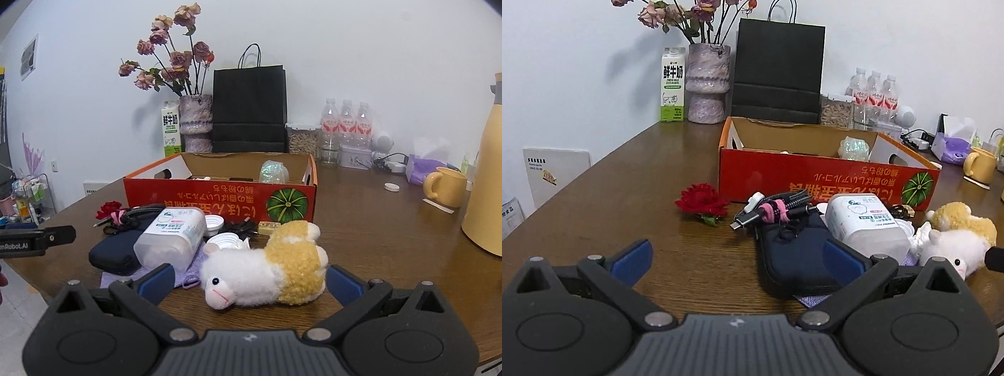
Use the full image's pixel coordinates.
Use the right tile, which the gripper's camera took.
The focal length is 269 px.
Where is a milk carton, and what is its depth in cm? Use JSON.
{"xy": [672, 86], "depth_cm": 75.3}
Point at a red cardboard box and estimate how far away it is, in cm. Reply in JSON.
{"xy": [812, 182], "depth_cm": 32.4}
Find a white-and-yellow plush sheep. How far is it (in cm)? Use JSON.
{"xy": [955, 243], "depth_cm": 18.9}
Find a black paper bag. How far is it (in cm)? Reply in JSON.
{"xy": [777, 67], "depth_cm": 70.9}
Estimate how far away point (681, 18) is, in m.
0.67
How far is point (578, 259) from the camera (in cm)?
21.2
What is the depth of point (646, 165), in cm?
44.7
